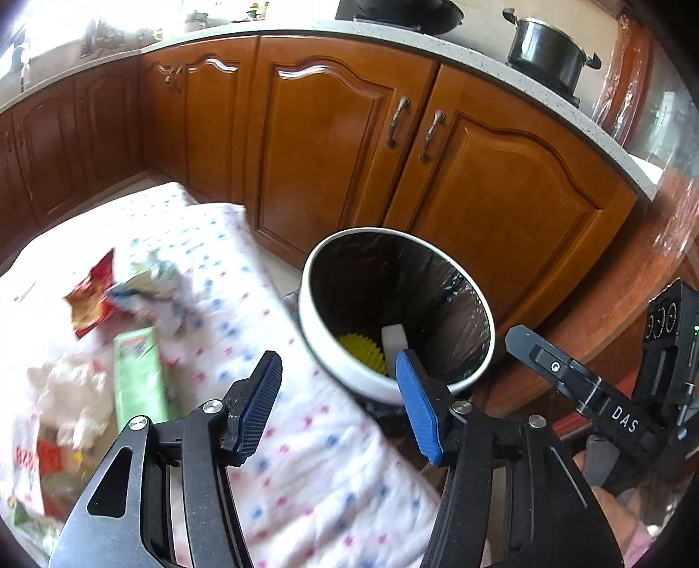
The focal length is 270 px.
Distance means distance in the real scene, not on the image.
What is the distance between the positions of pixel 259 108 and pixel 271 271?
1.714 feet

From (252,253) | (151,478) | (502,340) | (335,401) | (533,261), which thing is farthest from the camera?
(502,340)

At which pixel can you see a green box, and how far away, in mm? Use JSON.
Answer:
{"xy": [140, 375], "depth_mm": 128}

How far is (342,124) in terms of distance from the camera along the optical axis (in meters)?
0.51

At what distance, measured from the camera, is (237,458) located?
6.3 centimetres

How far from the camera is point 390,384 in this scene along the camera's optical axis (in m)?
0.18

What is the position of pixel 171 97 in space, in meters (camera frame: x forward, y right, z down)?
(0.719, -0.656, -0.754)

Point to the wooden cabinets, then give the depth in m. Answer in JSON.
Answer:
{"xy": [332, 144], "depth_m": 0.553}

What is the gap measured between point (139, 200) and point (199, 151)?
0.54m

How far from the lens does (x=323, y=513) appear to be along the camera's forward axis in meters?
0.13

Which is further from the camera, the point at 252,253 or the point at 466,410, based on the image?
the point at 252,253

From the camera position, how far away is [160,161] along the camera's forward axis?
1.01m

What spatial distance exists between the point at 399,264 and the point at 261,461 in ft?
0.89

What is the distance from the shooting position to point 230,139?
703 mm

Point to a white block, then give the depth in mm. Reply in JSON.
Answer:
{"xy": [394, 341], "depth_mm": 328}

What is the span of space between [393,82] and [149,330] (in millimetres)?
539

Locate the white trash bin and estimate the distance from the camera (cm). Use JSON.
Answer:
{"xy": [395, 314], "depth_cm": 36.4}

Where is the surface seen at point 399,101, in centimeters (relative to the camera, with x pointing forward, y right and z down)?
(40.7, 11.8, -34.7)

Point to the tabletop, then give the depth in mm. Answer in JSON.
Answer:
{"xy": [306, 458], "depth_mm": 158}

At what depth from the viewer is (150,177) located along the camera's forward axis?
3.794 ft

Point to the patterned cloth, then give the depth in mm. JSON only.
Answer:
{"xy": [251, 320], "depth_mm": 222}

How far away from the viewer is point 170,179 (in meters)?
1.04

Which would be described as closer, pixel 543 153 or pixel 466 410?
pixel 466 410
